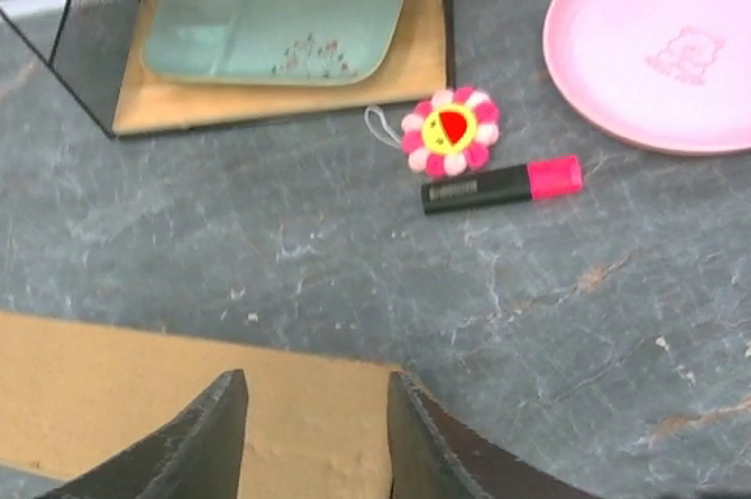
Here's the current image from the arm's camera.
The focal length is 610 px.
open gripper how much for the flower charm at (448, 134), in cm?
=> ~6.9 cm.
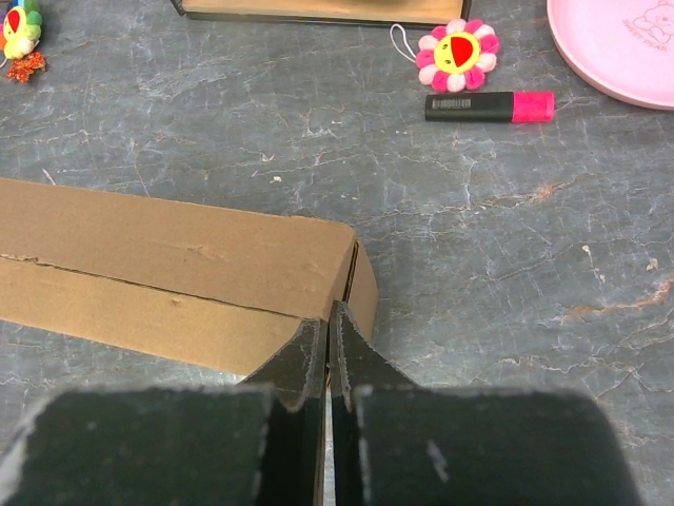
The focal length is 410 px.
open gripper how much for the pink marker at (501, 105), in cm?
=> ~2.4 cm.
